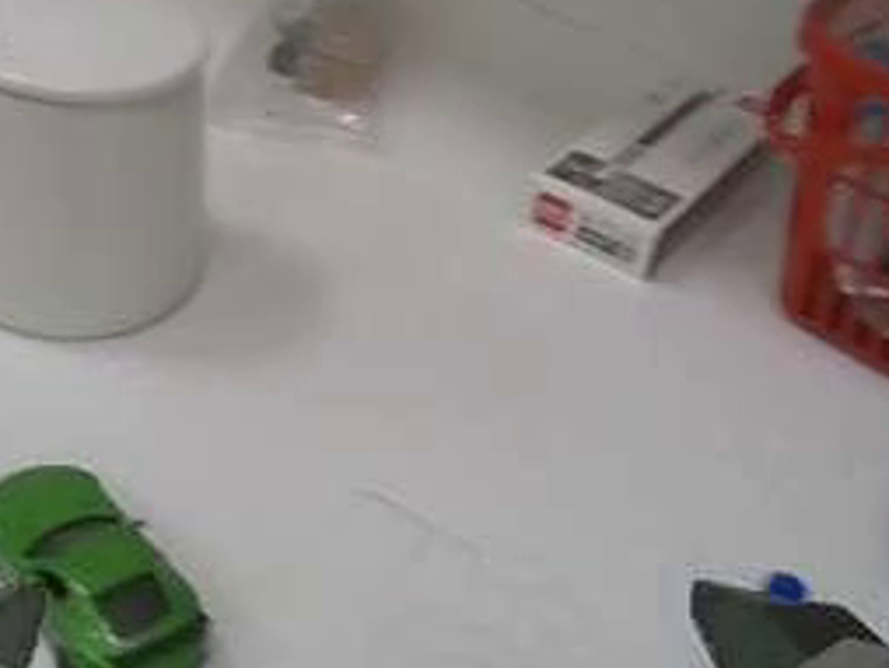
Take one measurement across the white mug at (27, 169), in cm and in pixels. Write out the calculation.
Physical span ≈ 10.2 cm
Opposite edges: (27, 22), (27, 330)
Span in the image = 330 − 22 = 308 px
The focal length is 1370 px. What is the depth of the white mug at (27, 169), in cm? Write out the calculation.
Distance = focal length × physical span ÷ span in the image = 1370 × 10.2 ÷ 308 = 45.4 cm
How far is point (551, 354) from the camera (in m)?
0.49
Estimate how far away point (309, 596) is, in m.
0.39
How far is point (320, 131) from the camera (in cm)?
59.1
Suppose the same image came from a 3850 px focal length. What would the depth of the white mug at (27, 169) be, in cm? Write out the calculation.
Distance = focal length × physical span ÷ span in the image = 3850 × 10.2 ÷ 308 = 127.5 cm
